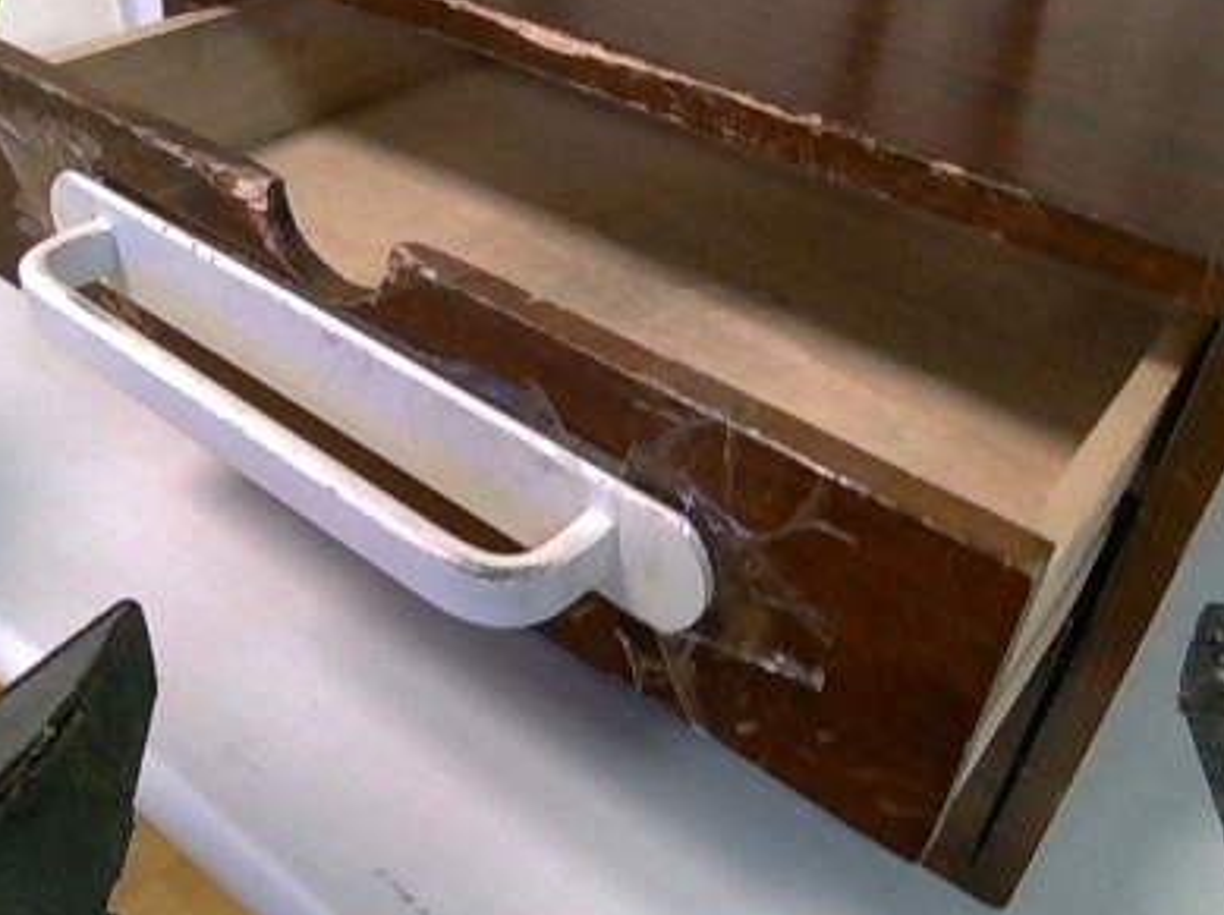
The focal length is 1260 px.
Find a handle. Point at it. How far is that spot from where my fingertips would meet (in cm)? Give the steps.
Where the fingertips would meet: at (644, 635), depth ≈ 10.0 cm
Handle: at (602, 536), depth ≈ 23.9 cm
Ahead = object depth - fingertip depth = 23.9 - 10.0 = 13.9 cm
Right of the fingertips ≈ 0.3 cm
Down from the fingertips ≈ 1.2 cm
Total distance = √(ahead² + right² + down²) = √(13.9² + 0.3² + 1.2²) = 14.0 cm
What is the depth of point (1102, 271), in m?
0.267
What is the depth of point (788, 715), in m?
0.241
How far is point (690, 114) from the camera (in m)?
0.314
